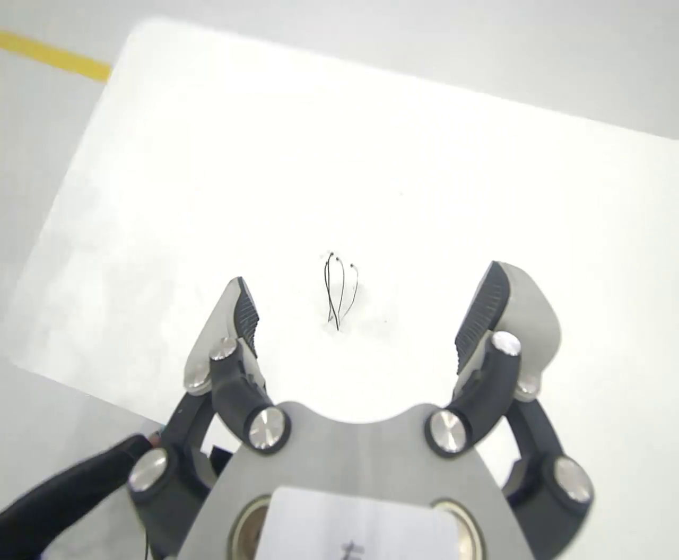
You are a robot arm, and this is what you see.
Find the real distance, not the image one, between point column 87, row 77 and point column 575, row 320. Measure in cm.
85.2 cm

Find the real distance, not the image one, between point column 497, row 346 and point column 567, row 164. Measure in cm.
39.8 cm

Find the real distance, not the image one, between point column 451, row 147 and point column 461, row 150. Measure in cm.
1.6 cm

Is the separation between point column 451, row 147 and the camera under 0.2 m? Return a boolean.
false

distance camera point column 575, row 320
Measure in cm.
31.4 cm

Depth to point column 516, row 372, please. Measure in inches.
2.8 in

